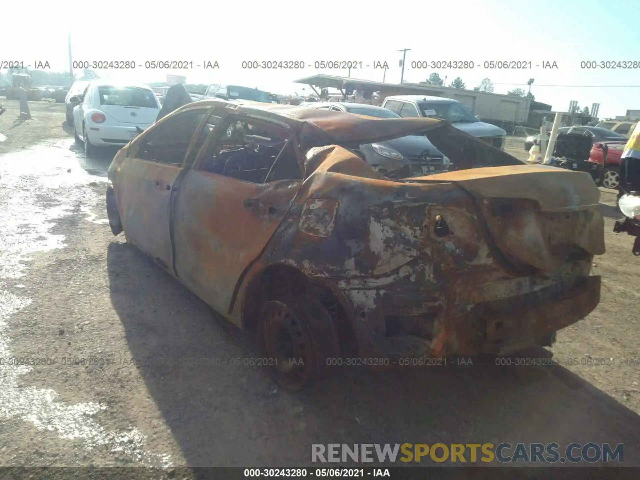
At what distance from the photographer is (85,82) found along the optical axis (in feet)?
46.7

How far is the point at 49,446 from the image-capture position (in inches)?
93.7

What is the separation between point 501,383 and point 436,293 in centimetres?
121

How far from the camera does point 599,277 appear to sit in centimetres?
296

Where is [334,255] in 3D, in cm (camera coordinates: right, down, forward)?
(7, 8, 240)

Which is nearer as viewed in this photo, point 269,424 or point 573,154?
point 269,424

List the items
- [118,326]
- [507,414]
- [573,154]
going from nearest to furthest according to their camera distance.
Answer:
[507,414], [118,326], [573,154]

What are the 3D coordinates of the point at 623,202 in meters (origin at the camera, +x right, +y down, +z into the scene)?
(2.64, -0.33, 4.13)

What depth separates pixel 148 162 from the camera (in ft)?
13.8

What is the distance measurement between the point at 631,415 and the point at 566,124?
36.3 metres

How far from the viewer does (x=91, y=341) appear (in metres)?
3.34

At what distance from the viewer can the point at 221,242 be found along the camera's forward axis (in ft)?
10.2

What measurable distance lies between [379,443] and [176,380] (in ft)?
4.28

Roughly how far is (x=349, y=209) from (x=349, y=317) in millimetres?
553

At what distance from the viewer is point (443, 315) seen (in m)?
2.29

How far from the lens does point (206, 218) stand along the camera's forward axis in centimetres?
324

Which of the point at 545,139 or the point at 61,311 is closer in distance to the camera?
the point at 61,311

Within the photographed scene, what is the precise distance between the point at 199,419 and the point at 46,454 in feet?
2.43

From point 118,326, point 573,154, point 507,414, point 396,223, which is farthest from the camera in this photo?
point 573,154

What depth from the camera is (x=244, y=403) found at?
2.77 m

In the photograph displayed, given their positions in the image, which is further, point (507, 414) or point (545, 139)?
point (545, 139)

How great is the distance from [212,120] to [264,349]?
1887 mm

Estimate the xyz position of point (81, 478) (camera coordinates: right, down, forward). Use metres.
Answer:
(-1.10, 1.10, 2.20)
